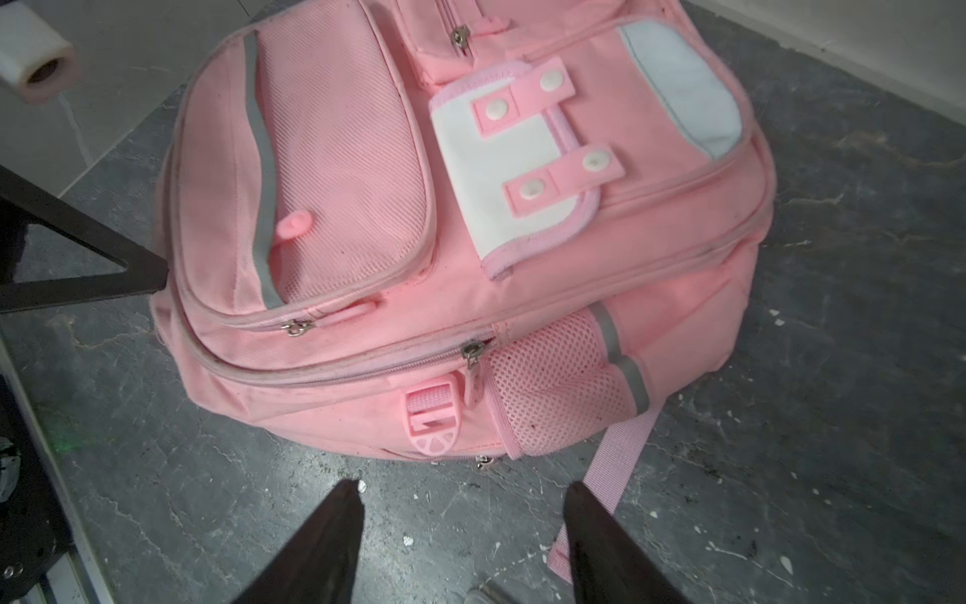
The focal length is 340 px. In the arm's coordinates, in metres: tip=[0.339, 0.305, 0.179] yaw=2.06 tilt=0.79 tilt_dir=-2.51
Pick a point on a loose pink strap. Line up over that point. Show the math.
Loose pink strap: at (617, 459)
Where the gripper would land: (487, 456)
Gap right in the image ≈ 0.087 m
Gap up in the image ≈ -0.007 m
Image right, in the arm's axes = (cos(yaw), sin(yaw)) = (cos(2.06), sin(2.06)) = (-0.470, 0.883)
Image up, in the arm's axes = (-sin(yaw), cos(yaw)) = (-0.883, -0.470)
Move = gap right × image right + gap up × image up = 0.087 × (-0.470, 0.883) + (-0.007) × (-0.883, -0.470) = (-0.035, 0.080) m
New position = tip + move = (0.339, 0.305) + (-0.035, 0.080) = (0.304, 0.385) m
Length of the move = √((-0.035)² + 0.080²) = 0.087 m
Lined up already (within 0.02 m)? 0.087 ≥ 0.02, so no
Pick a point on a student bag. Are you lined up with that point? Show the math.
Student bag: at (444, 235)
Where the gripper would land: (487, 456)
Gap right in the image ≈ -0.018 m
Gap up in the image ≈ 0.108 m
Image right, in the arm's axes = (cos(yaw), sin(yaw)) = (cos(2.06), sin(2.06)) = (-0.470, 0.883)
Image up, in the arm's axes = (-sin(yaw), cos(yaw)) = (-0.883, -0.470)
Move = gap right × image right + gap up × image up = -0.018 × (-0.470, 0.883) + 0.108 × (-0.883, -0.470) = (-0.087, -0.067) m
New position = tip + move = (0.339, 0.305) + (-0.087, -0.067) = (0.252, 0.238) m
Length of the move = √((-0.087)² + (-0.067)²) = 0.110 m
Lined up (within 0.02 m)? 0.110 ≥ 0.02, so no
